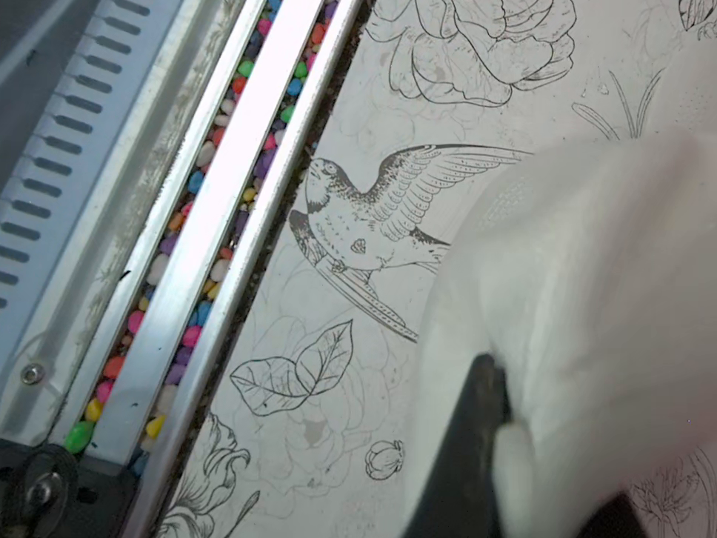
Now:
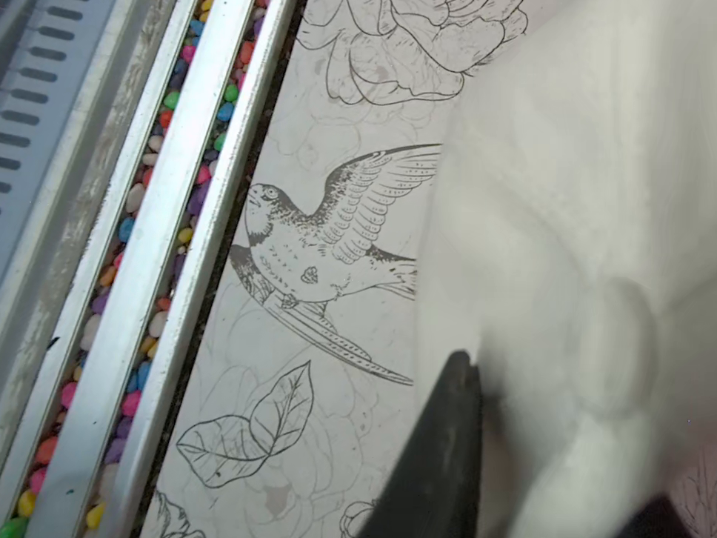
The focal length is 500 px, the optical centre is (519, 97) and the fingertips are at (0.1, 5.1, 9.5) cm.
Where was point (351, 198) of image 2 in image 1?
[401, 184]
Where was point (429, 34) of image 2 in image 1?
[486, 44]
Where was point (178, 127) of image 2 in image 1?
[250, 95]
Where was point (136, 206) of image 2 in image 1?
[206, 162]
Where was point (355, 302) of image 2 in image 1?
[396, 275]
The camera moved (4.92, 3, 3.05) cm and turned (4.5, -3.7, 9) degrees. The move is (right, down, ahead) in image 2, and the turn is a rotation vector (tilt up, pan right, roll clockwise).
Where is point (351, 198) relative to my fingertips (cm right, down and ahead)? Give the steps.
Match in image 1: (401, 184)
Lens distortion: small
Corrected for the turn = (401, 184) rotated by (-4.5, 3.7, -9) degrees = (451, 239)
Parallax in x = 451 − 351 = 100 px
Pixels from centre = 451 − 519 = -68 px
Depth = (focal length × move right − pixels from centre × move ahead) ÷ parallax = (500 × 4.92 − (-68) × 3.05) ÷ 100 = (2460 − (-207.4)) ÷ 100 = 2667.4 ÷ 100 = 26.7 cm
Right of the camera ≈ -9.0 cm
Down from the camera ≈ 5.1 cm
From the fingertips = (right, down, depth) − fingertips = (-9.0, 5.1, 26.7) − (0.1, 5.1, 9.5) = (-9.1, 0.0, 17.2) cm
Is that point where the fingertips would close? no
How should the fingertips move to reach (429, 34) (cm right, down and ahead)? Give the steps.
Match in image 1: (486, 44)
Lens distortion: small
Corrected for the turn = (486, 44) rotated by (-4.5, 3.7, -9) degrees = (514, 87)
Parallax in x = 514 − 429 = 85 px
Pixels from centre = 514 − 519 = -5 px
Depth = (focal length × move right − pixels from centre × move ahead) ÷ parallax = (500 × 4.92 − (-5) × 3.05) ÷ 85 = (2460 − (-15.25)) ÷ 85 = 2475.25 ÷ 85 = 29.1 cm
Right of the camera ≈ -5.3 cm
Down from the camera ≈ -3.4 cm
From the fingertips = (right, down, depth) − fingertips = (-5.3, -3.4, 29.1) − (0.1, 5.1, 9.5) = (-5.4, -8.5, 19.6) cm
Is that point where the fingertips would close? no
